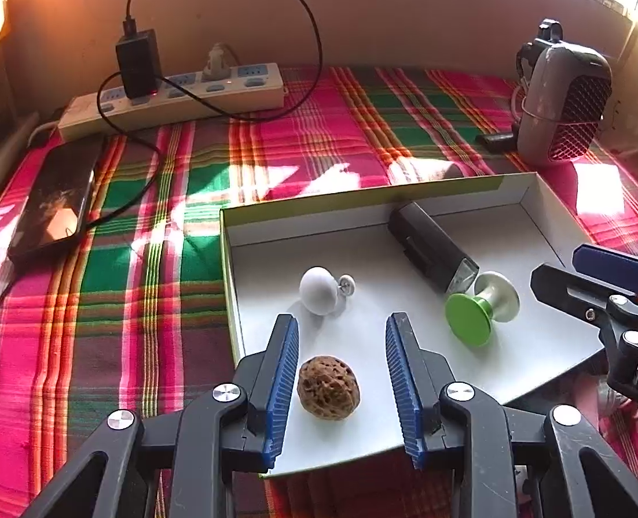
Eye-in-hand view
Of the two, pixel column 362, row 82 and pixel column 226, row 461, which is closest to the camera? pixel column 226, row 461
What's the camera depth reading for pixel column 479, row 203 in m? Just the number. 0.252
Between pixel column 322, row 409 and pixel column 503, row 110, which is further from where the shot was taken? pixel column 503, row 110
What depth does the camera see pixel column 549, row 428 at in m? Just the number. 0.062
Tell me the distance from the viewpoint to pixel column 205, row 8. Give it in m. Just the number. 0.342
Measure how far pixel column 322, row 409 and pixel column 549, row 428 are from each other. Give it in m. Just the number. 0.104
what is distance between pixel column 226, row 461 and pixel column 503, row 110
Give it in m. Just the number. 0.476
